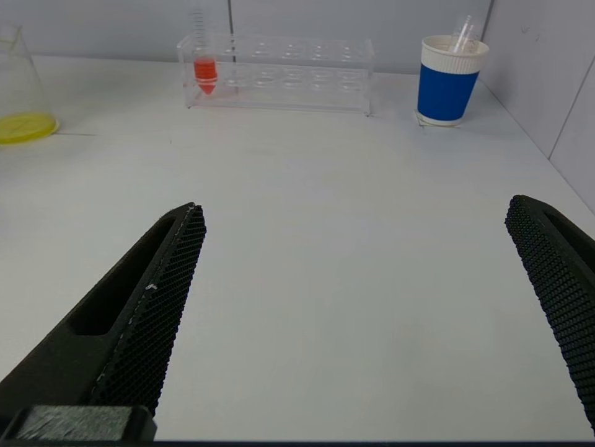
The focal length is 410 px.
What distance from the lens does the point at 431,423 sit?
8.17 inches

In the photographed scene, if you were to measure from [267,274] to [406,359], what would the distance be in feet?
0.372

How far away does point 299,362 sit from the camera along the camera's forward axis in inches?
9.38

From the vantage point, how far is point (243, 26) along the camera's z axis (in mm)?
640

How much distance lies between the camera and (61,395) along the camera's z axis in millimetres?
67

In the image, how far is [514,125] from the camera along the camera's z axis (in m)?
0.502

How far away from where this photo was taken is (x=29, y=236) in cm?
32.7

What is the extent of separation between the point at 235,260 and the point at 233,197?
82 mm

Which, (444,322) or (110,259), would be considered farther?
(110,259)

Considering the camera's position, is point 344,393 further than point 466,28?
No

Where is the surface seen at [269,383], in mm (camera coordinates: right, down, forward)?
(-16, 90, 227)

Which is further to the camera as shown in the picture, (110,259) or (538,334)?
(110,259)

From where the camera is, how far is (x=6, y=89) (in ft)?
1.368

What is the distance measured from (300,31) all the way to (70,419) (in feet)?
2.189

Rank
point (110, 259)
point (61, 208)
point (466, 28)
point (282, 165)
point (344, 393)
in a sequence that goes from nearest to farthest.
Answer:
point (344, 393) < point (110, 259) < point (61, 208) < point (282, 165) < point (466, 28)

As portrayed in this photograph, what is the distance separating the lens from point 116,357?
0.075 metres

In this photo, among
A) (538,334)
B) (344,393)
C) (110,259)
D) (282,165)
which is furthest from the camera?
(282,165)

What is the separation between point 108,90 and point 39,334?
409 millimetres

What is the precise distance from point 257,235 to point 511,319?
0.645ft

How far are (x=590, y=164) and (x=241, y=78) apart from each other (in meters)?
0.425

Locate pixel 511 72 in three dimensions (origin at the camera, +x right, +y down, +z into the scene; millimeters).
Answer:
(291, -205, 528)

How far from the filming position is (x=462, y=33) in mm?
583

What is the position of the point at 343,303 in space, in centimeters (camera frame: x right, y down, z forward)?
(3.2, 5.4, 27.4)
